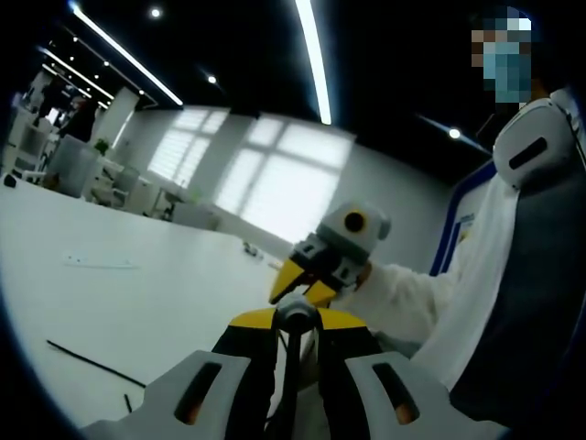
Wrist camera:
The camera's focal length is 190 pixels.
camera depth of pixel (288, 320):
0.3 ft
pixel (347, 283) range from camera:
0.6 ft
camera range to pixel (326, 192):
7.9 ft
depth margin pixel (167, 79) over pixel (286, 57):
2.3 ft
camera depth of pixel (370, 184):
7.6 ft
